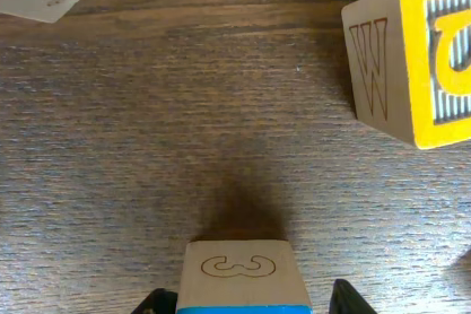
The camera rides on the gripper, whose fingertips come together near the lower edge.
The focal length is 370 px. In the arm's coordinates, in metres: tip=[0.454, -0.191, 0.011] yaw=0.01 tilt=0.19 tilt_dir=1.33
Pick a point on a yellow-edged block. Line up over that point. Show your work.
Yellow-edged block: at (460, 40)
Going straight down, the gripper lands at: (237, 307)
Gap right in the image ~ 0.041 m
Gap up in the image ~ 0.065 m
Image right, in the arm's axes = (cos(yaw), sin(yaw)) = (cos(0.01), sin(0.01)) = (1.000, 0.010)
Image up, in the arm's axes = (-sin(yaw), cos(yaw)) = (-0.010, 1.000)
Move = gap right * image right + gap up * image up = 0.041 * (1.000, 0.010) + 0.065 * (-0.010, 1.000) = (0.040, 0.065) m
Goal = tip + move = (0.454, -0.191) + (0.040, 0.065) = (0.494, -0.126) m
Distance to move = sqrt(0.040**2 + 0.065**2) = 0.076 m
Already lined up (within 0.02 m)? 0.076 >= 0.02, so no
